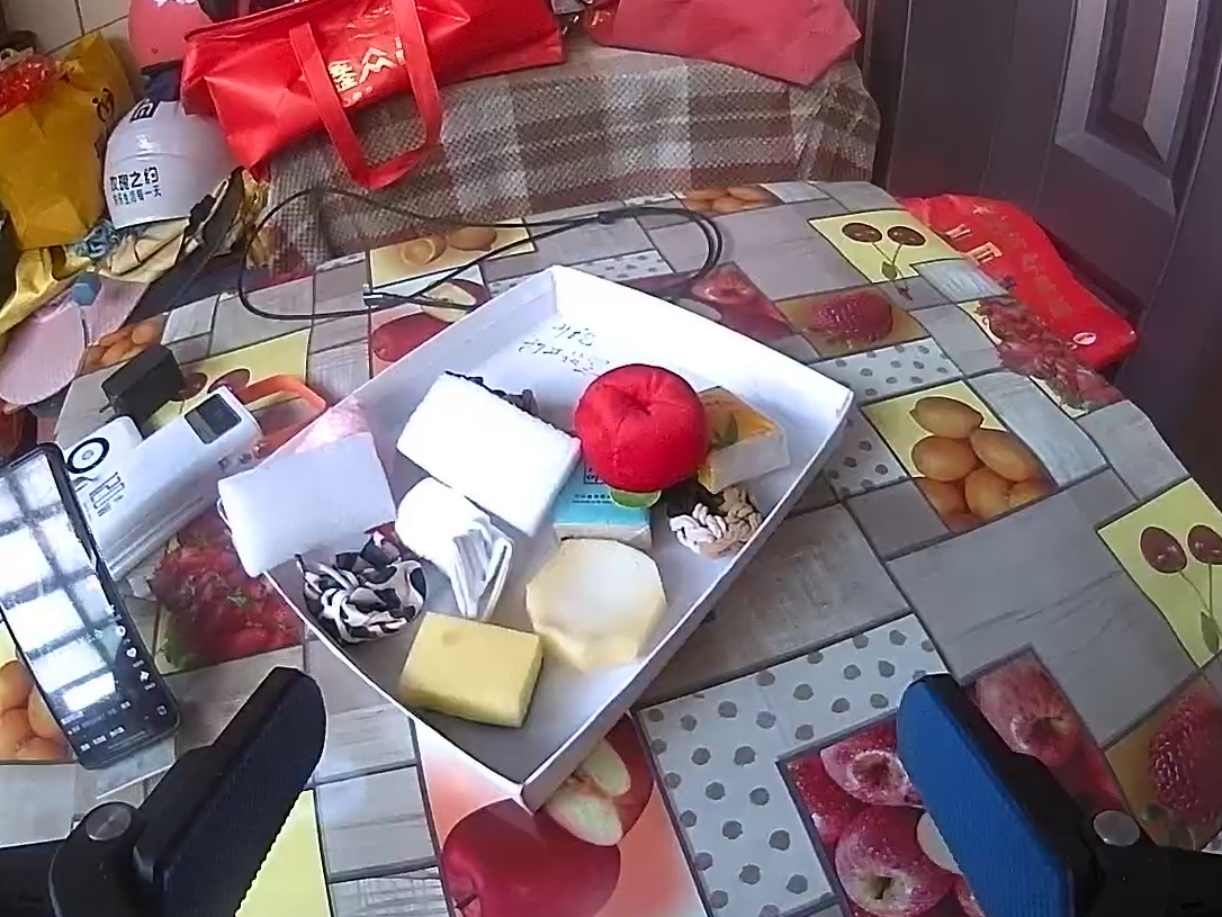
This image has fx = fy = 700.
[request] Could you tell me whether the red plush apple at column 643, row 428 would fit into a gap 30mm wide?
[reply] No
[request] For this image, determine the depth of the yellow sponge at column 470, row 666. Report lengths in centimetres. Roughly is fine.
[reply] 30cm
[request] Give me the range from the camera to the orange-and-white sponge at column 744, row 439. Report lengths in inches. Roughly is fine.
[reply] 15in
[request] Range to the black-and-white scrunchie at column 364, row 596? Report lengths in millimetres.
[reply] 324mm
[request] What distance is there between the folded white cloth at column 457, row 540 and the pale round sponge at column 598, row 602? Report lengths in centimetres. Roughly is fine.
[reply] 7cm
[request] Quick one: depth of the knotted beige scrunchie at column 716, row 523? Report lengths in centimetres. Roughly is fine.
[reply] 35cm
